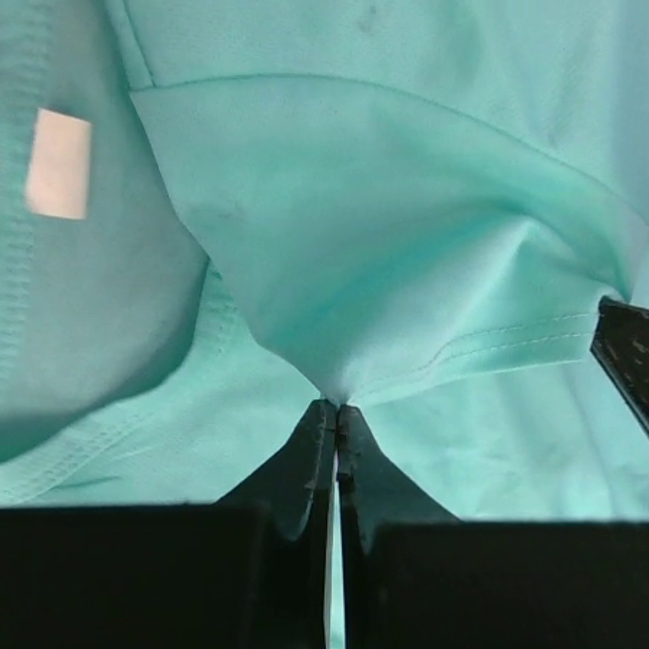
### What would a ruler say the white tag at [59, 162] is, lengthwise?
25 millimeters.

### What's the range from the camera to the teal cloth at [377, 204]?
177 millimeters.

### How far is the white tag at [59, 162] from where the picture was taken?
136 millimeters.

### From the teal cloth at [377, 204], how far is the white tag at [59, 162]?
90 millimeters.

